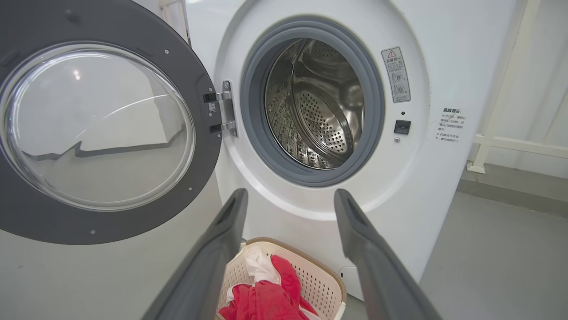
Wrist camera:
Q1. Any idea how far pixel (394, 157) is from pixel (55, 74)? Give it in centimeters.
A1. ~57.3 centimeters

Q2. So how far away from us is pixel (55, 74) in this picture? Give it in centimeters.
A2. ~32.5 centimeters

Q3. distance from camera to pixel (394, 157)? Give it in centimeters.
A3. ~38.9 centimeters

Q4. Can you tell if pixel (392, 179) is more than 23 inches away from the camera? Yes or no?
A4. no

